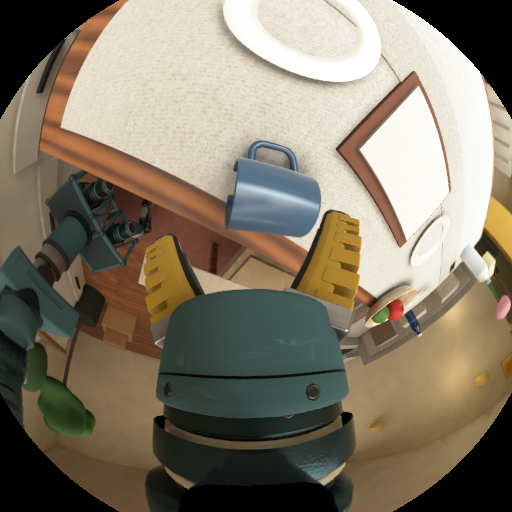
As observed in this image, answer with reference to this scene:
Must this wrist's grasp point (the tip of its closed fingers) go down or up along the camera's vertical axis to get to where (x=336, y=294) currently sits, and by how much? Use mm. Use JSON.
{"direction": "down", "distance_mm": 25}

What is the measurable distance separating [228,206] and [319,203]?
0.125 m

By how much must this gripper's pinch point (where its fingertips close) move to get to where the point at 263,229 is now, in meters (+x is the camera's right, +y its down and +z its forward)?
(0.013, -0.020, 0.079)

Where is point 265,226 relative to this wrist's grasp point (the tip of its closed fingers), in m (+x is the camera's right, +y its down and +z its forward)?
(0.015, -0.022, 0.073)

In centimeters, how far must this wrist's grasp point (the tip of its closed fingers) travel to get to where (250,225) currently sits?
7.4

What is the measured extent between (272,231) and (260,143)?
0.115 meters

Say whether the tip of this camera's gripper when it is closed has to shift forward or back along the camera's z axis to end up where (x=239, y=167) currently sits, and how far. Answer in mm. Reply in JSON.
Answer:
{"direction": "forward", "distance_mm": 41}

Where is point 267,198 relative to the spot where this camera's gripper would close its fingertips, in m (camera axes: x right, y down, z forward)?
(0.016, -0.047, 0.050)

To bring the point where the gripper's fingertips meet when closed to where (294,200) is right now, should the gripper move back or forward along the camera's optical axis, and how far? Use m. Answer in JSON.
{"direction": "forward", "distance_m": 0.058}

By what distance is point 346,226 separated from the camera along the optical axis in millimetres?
88

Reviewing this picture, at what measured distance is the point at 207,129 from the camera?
0.171 metres

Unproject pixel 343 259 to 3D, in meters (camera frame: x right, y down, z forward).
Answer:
(0.039, 0.002, 0.071)

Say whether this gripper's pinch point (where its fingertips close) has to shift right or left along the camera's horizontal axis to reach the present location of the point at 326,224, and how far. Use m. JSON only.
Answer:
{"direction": "right", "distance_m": 0.045}

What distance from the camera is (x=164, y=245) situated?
10.0 centimetres

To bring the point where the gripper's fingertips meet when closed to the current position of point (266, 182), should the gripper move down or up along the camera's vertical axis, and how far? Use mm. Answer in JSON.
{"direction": "up", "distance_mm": 64}

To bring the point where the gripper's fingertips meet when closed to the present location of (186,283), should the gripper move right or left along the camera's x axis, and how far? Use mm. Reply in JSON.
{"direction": "left", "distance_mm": 28}

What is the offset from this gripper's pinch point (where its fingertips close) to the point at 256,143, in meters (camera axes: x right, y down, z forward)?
(0.005, -0.131, 0.071)

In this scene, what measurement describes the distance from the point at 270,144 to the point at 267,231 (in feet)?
0.378

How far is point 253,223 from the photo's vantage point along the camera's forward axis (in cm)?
18.5

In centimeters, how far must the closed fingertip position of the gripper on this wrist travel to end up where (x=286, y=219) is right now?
8.2
